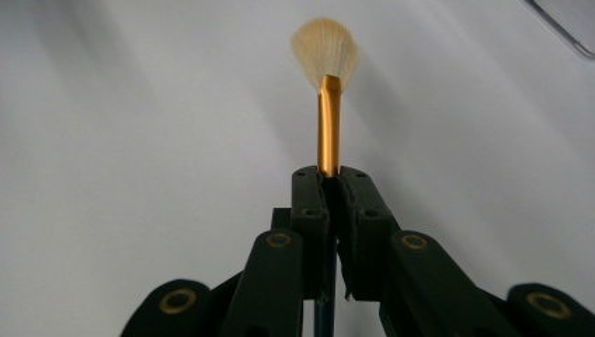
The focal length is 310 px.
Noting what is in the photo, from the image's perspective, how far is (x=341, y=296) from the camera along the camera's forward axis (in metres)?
0.120

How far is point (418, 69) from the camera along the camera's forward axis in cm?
14.9

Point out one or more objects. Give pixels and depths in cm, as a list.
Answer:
- fan brush [326,58]: 9.1 cm

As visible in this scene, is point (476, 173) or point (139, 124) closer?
point (476, 173)

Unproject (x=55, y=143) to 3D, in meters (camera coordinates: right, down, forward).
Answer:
(-0.137, -0.014, 0.172)

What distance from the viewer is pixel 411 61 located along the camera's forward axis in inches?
5.91

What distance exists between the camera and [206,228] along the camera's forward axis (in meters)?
0.148

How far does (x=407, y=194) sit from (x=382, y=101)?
4.6 centimetres

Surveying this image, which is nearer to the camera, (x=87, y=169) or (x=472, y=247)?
(x=472, y=247)

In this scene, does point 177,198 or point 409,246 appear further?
point 177,198

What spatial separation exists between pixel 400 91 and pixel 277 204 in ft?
0.264

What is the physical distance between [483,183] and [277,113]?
0.331ft

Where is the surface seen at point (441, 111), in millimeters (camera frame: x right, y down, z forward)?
(68, -27, 143)

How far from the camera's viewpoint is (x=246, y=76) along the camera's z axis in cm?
16.2

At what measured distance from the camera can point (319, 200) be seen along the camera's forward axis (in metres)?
0.079

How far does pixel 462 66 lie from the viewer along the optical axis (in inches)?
5.74

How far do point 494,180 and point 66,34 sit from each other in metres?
0.251

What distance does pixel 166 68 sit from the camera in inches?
6.73
